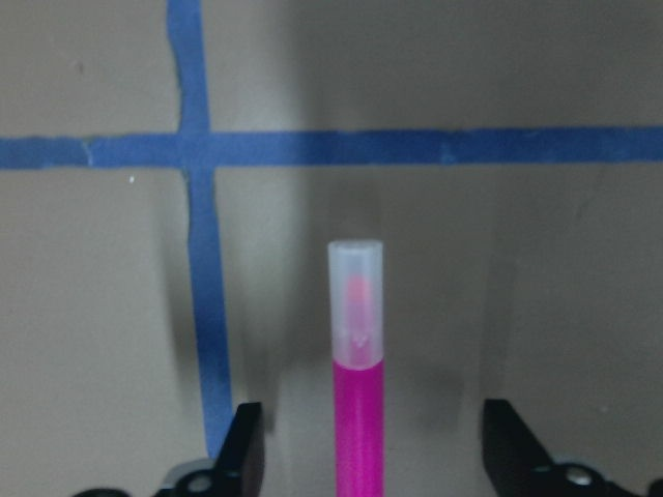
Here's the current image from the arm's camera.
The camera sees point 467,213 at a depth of 5.6 in.
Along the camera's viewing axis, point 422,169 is 5.5 in out.
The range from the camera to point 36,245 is 5.8 in.
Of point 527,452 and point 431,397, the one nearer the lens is point 527,452.
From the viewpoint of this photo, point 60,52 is 5.3 in away.
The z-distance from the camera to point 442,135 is 5.4 in.
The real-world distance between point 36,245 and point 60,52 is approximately 2.3 in.
